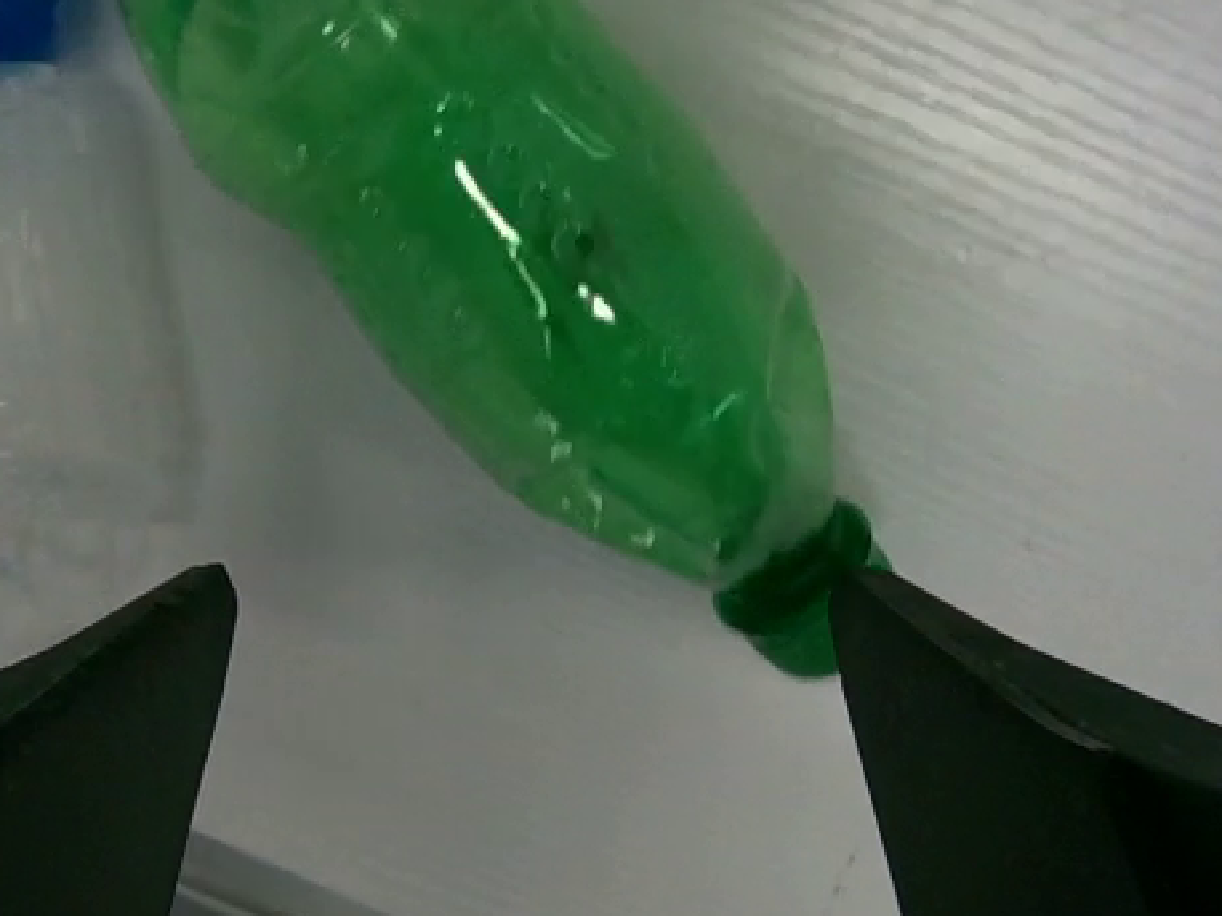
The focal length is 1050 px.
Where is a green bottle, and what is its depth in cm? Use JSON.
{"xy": [531, 291], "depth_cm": 15.3}
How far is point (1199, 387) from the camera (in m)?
0.189
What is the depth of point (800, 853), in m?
0.237
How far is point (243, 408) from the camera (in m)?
0.216
